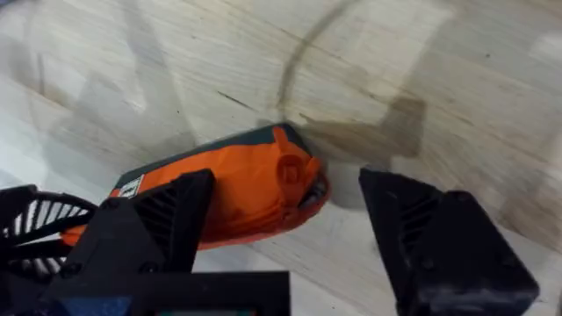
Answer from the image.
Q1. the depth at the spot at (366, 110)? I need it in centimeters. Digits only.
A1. 23.2

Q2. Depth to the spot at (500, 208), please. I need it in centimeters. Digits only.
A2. 22.3

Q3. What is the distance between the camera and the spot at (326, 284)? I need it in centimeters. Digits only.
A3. 29.9

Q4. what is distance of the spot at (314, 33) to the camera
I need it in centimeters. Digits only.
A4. 22.6

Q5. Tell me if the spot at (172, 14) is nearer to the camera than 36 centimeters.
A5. Yes.

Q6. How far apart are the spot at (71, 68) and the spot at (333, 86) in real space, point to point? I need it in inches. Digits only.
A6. 10.2

